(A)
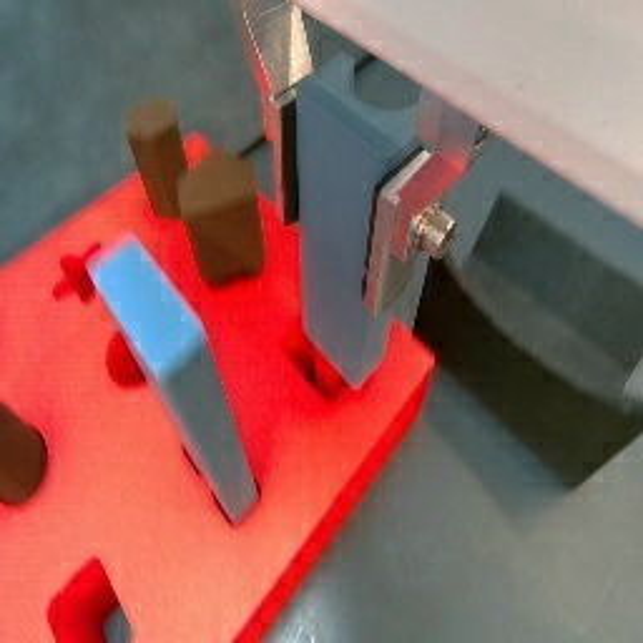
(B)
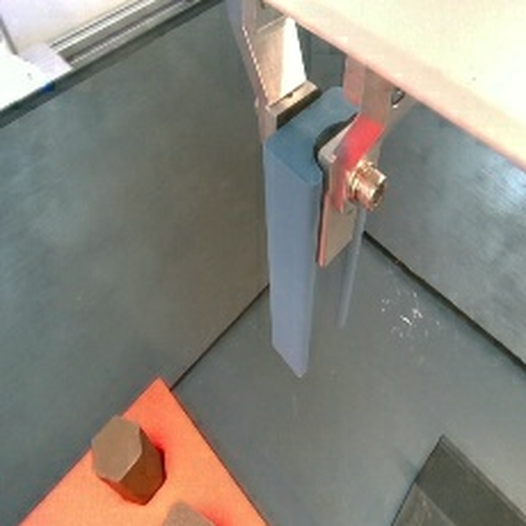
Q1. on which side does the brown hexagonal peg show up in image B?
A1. left

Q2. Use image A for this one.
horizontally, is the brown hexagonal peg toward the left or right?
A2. left

